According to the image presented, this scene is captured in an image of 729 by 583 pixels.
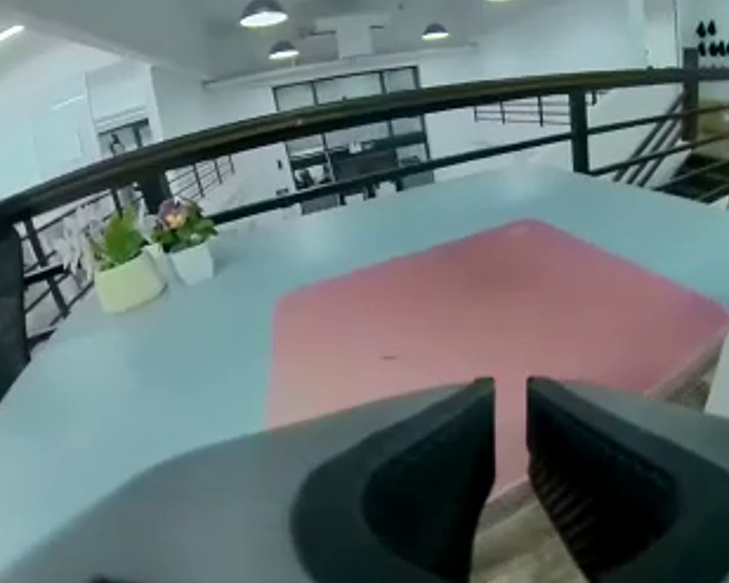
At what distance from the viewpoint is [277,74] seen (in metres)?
6.189

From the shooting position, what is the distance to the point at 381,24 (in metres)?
5.469

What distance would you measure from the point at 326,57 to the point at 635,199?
7134 millimetres

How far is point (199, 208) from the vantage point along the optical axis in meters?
0.668

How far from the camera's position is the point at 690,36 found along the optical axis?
108.26 inches

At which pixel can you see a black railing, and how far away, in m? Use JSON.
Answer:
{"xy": [461, 95], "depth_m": 0.925}

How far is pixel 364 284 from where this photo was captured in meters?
0.523

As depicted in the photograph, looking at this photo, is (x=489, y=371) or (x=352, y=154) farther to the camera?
(x=352, y=154)

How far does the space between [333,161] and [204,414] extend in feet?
23.617

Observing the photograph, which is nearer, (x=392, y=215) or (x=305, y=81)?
(x=392, y=215)

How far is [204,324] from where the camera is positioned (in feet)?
1.801

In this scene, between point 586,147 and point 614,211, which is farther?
point 586,147

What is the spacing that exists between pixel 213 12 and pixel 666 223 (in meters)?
6.421

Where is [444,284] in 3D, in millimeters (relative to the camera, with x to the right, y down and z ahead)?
(103, -7, 465)

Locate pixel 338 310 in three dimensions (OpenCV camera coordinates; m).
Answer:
(-0.033, 0.024, 0.483)

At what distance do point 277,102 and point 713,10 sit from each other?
773.1 centimetres

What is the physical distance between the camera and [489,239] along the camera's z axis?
54.0 centimetres

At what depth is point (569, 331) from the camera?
1.031ft
